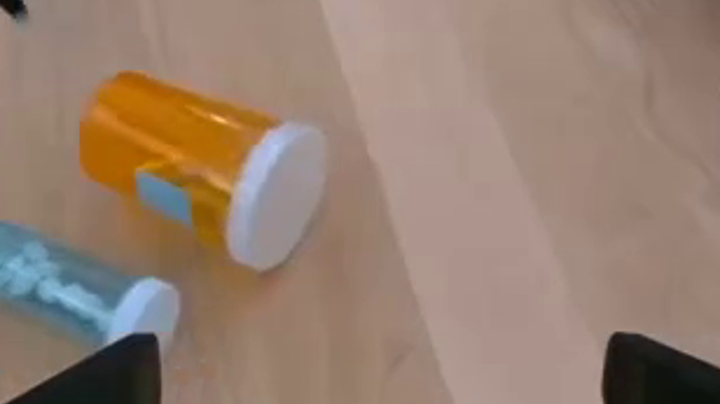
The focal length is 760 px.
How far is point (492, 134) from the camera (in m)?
0.263
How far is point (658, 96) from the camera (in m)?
0.269
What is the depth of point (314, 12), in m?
0.300
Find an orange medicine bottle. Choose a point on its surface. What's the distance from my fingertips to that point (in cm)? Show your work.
Where the fingertips would meet: at (380, 362), depth ≈ 10.9 cm
Orange medicine bottle: at (218, 162), depth ≈ 21.1 cm
Ahead = object depth - fingertip depth = 21.1 - 10.9 = 10.2 cm
Right of the fingertips ≈ -3.5 cm
Down from the fingertips ≈ -3.8 cm
Distance = √(ahead² + right² + down²) = √(10.2² + (-3.5)² + (-3.8)²) = 11.4 cm
